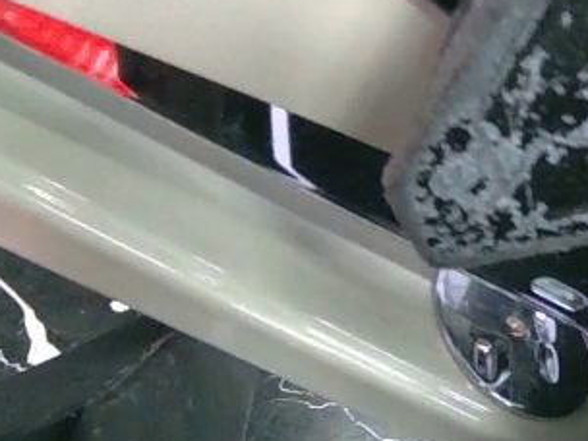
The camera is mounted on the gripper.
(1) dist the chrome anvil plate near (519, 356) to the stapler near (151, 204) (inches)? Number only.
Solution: 2
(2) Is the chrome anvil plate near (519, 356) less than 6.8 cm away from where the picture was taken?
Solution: no
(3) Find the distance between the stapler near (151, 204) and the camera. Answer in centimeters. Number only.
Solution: 9
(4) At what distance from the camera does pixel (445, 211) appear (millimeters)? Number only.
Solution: 68
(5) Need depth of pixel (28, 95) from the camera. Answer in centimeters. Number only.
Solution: 9
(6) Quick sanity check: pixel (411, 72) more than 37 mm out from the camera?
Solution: yes
